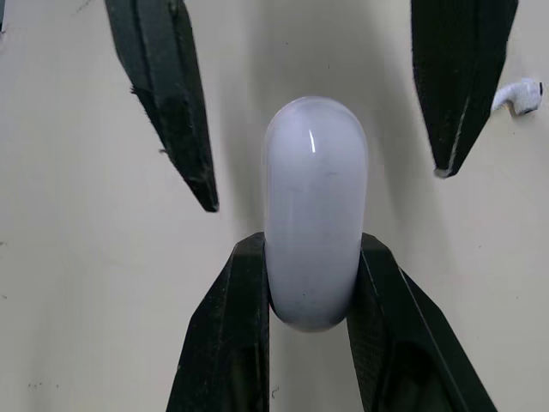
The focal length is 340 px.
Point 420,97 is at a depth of 9.4 cm.
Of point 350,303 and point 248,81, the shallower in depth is point 350,303.
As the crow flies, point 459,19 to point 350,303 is 7.0 cm.
